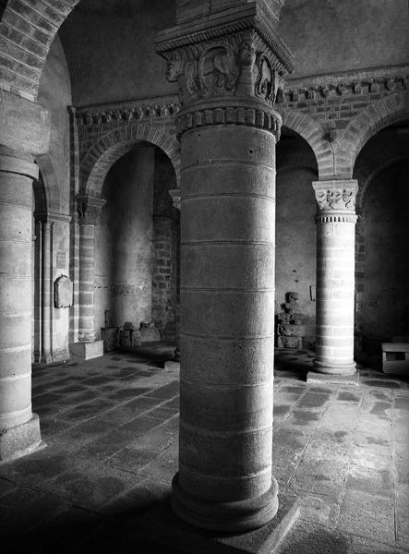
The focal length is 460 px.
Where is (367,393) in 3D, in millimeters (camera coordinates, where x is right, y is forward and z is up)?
(2335, 6527, -1669)

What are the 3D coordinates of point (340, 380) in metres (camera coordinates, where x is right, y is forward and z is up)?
(2.10, 7.07, -1.61)

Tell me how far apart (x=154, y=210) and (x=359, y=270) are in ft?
17.6

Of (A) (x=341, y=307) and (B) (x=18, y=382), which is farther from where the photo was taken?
(A) (x=341, y=307)

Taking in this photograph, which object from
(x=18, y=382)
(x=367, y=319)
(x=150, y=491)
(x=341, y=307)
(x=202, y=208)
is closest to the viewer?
(x=202, y=208)

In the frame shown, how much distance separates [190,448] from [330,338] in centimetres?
515

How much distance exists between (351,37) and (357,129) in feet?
4.70

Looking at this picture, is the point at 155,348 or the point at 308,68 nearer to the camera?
the point at 308,68

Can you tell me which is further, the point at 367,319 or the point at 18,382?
the point at 367,319

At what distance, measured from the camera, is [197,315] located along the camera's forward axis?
263cm

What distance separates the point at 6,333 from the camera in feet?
12.9

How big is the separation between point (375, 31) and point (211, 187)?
606 centimetres

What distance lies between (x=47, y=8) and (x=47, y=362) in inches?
236

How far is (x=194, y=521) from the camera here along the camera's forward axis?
8.49 feet

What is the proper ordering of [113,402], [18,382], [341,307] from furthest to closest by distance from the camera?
1. [341,307]
2. [113,402]
3. [18,382]

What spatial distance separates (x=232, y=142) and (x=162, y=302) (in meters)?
9.63

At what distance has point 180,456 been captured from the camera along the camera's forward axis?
2770mm

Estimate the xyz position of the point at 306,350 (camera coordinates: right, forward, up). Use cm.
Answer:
(237, 1058, -170)

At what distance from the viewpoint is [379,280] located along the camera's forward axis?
33.3 ft

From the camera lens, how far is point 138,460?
3.97m

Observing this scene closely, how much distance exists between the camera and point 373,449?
4.38m

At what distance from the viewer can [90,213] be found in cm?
888

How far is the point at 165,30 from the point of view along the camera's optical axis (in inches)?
106
